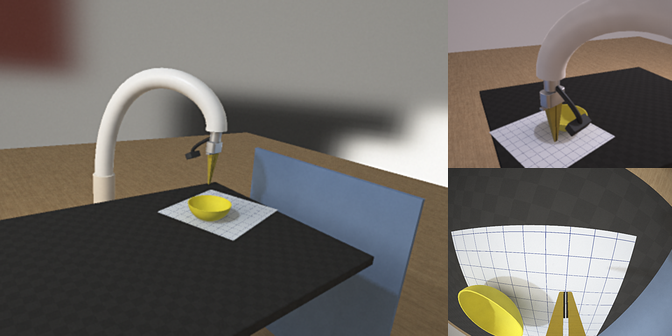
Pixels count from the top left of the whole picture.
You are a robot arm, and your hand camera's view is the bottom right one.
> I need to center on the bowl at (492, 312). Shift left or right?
Left.
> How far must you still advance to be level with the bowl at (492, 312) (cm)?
~5.5 cm.
